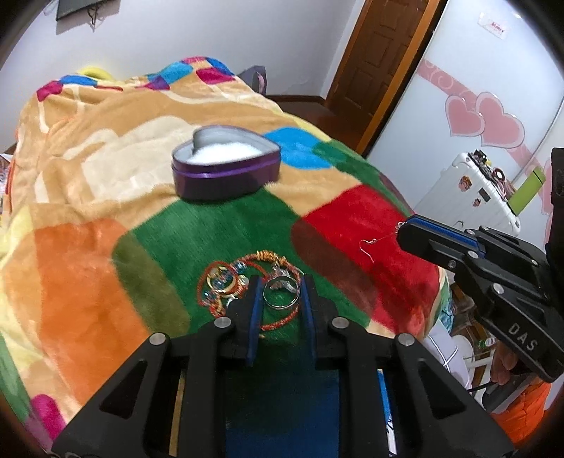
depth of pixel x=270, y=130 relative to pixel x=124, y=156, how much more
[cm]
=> 8.5 cm
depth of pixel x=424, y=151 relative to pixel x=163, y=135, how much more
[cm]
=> 65.5 cm
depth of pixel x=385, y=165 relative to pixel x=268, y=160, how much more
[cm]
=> 95.1 cm
